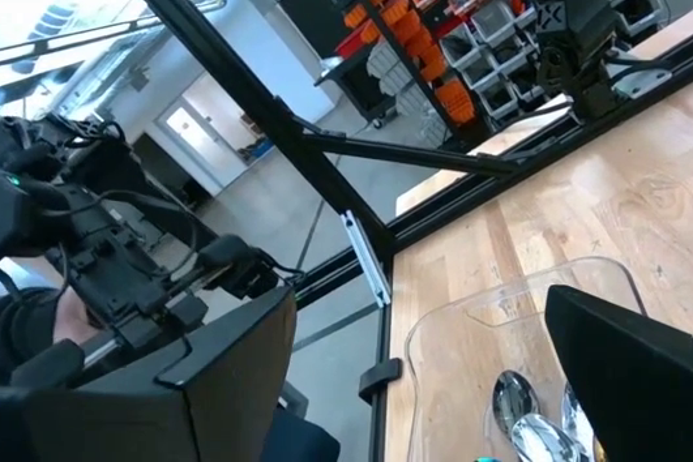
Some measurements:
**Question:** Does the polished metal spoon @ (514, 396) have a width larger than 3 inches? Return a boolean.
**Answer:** False

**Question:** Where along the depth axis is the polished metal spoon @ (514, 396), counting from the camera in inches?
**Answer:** Approximately 13 inches.

